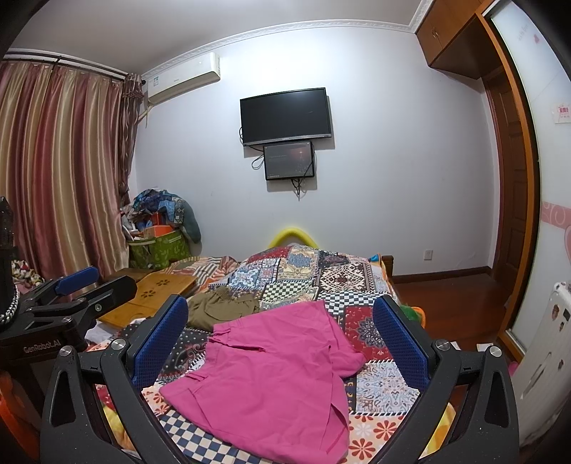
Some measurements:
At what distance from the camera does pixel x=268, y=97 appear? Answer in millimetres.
1552 millimetres
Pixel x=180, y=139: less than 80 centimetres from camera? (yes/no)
no
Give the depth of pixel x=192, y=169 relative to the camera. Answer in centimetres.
190.0 centimetres
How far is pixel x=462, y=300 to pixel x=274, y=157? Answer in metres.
1.945 metres
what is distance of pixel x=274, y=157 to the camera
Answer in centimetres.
167.2 centimetres
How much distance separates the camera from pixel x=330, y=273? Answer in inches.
32.7 inches
